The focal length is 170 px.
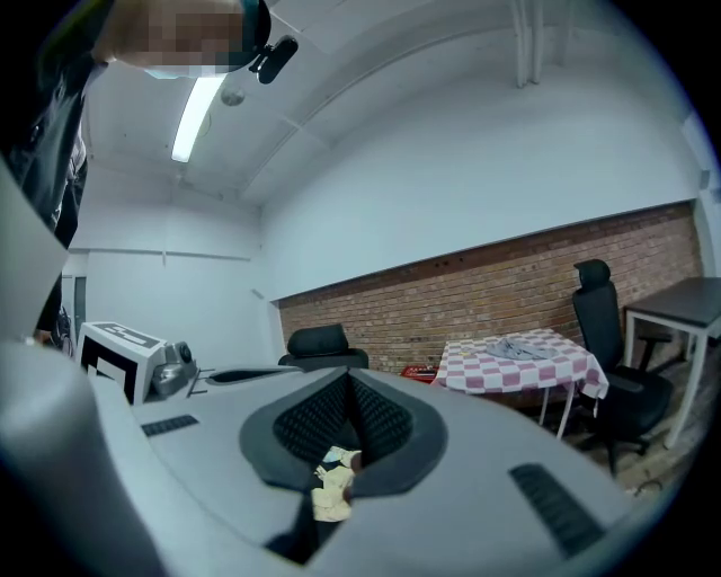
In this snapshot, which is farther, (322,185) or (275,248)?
(275,248)

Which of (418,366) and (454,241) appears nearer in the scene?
(454,241)

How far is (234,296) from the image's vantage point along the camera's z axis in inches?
82.14

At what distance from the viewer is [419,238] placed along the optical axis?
1192mm

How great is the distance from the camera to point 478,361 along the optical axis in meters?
0.745

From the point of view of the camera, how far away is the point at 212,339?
173.9cm

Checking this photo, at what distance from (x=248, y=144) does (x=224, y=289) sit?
186.6 centimetres

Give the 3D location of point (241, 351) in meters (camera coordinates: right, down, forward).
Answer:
(-1.488, 0.851, 2.015)

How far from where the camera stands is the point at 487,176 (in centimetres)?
87.0

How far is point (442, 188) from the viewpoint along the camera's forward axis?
1.064 metres

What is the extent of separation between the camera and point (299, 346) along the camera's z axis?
2.889ft

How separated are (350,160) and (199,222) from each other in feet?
6.931

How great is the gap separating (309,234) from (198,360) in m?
2.023

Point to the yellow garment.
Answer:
(330, 481)

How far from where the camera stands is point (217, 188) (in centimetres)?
197.6

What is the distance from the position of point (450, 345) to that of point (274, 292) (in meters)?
2.226

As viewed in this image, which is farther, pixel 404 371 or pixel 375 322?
pixel 375 322

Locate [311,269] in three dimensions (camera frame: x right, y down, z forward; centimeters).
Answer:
(-43.7, -20.9, 185.5)
